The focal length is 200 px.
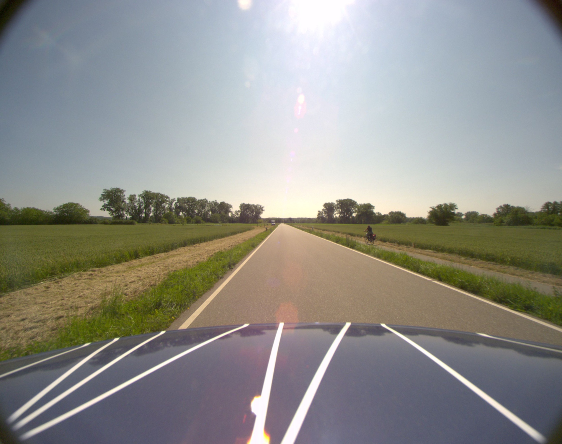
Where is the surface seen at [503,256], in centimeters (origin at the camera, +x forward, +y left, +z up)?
(889, -997, -146)

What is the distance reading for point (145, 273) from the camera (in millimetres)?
8145

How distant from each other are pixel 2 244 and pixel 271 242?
2051 centimetres

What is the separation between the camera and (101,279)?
301 inches

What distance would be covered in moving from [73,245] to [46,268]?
1125cm

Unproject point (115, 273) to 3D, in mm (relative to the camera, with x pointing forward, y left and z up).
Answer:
(8261, 6966, -2082)

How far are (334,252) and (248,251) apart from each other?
189 inches

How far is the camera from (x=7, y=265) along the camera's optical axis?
25.5 ft

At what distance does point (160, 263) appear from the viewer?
10.6 m

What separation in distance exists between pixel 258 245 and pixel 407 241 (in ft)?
38.4

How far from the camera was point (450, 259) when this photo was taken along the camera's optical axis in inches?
402

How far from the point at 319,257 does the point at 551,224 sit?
122141 millimetres

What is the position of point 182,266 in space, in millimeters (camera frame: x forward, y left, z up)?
(9269, 4704, -1982)

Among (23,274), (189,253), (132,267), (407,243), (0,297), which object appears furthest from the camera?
(407,243)

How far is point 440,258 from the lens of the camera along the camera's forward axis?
1035 centimetres

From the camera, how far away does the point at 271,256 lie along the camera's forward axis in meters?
9.76

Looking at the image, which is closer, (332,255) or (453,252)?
(332,255)

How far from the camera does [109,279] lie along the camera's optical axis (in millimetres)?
7538

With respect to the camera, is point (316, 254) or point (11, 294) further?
point (316, 254)

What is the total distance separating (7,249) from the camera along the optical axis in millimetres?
13038

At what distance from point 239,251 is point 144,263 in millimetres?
5339

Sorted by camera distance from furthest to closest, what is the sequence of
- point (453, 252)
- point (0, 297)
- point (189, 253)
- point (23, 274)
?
point (189, 253) → point (453, 252) → point (23, 274) → point (0, 297)
